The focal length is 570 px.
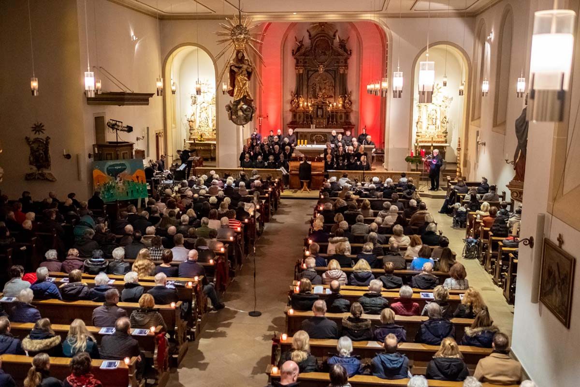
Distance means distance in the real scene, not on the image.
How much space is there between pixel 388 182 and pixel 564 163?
9391 mm

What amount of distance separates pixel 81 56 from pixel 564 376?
14839 mm

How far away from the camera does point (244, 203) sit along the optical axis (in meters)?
14.5

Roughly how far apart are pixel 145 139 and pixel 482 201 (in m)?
13.0

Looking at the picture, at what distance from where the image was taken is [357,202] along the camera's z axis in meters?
15.3

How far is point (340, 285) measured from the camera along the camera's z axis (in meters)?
8.98

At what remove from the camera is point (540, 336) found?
7.31 meters

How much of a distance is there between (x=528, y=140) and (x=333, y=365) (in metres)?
4.58

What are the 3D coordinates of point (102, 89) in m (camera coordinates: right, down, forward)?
(-5.94, -3.30, 18.00)

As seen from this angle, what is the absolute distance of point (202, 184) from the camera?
16.7 m

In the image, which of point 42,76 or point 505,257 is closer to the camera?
point 505,257

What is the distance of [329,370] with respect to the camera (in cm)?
597

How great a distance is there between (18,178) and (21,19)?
4.54 m

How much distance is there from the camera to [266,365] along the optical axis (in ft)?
26.5

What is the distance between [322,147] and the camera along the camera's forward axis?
23359mm

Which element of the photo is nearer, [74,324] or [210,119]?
[74,324]

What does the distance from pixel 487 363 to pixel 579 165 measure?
104 inches

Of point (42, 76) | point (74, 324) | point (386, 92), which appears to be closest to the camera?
point (74, 324)

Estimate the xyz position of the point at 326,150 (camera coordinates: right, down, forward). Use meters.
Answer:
(1.36, -1.62, 21.50)

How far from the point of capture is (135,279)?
326 inches

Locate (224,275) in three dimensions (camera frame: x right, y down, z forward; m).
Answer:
(-1.25, 1.56, 10.72)

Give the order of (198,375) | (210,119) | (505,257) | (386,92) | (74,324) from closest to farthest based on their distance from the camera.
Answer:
1. (74,324)
2. (198,375)
3. (505,257)
4. (386,92)
5. (210,119)

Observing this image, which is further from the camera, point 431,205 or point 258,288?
point 431,205
